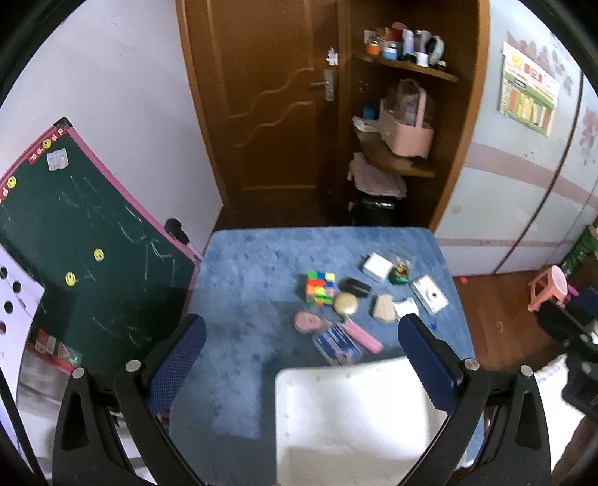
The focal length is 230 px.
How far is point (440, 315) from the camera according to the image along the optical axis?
1.417 feet

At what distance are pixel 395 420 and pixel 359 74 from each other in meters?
1.342

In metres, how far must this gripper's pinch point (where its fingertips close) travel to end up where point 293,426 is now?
0.333

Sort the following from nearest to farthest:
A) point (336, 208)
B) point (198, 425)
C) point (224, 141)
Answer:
point (198, 425) → point (224, 141) → point (336, 208)

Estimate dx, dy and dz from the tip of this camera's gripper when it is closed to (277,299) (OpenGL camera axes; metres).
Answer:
(-0.049, -0.073, -0.359)

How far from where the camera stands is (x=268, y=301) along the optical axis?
488mm

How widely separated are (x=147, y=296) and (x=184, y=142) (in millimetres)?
891

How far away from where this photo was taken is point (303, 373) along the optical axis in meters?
0.328

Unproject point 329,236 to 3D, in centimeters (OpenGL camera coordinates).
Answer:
(7.7, 3.6, -60.0)

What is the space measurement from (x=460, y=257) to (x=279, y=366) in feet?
3.802

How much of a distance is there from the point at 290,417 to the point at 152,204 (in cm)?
94.0

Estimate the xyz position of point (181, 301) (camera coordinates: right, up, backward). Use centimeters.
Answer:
(-35.7, -15.7, -61.7)

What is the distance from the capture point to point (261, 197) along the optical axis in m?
1.583

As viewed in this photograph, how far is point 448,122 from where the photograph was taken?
1.960 ft

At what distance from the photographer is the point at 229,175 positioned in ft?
4.760

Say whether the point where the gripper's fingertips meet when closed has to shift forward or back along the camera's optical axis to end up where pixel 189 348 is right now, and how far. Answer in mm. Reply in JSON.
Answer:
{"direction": "back", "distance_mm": 42}

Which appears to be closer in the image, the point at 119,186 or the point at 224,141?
the point at 119,186

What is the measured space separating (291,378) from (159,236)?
0.529 metres

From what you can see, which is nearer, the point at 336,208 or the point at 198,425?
the point at 198,425

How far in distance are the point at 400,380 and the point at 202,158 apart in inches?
56.28

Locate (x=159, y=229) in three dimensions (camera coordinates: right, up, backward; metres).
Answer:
(-0.416, 0.061, -0.587)

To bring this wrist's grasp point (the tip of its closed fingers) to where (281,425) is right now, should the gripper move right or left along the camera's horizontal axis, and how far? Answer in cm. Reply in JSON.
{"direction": "left", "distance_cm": 2.9}

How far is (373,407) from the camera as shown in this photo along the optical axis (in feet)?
1.079

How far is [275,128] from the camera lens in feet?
3.903

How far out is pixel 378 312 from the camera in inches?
17.17

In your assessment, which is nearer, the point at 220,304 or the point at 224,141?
the point at 220,304

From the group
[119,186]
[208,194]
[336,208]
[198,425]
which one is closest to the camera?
[198,425]
